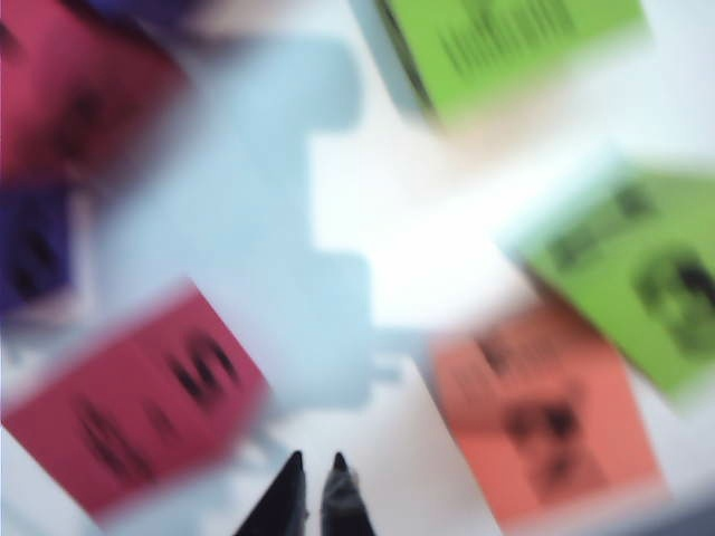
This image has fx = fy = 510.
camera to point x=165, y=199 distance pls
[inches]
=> approximately 7.1 inches
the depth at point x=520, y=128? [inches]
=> approximately 6.7 inches
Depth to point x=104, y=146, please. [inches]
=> approximately 6.8 inches
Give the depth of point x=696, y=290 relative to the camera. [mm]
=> approximately 130 millimeters
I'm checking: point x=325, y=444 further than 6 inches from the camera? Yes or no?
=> yes
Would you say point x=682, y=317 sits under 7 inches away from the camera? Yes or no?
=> yes
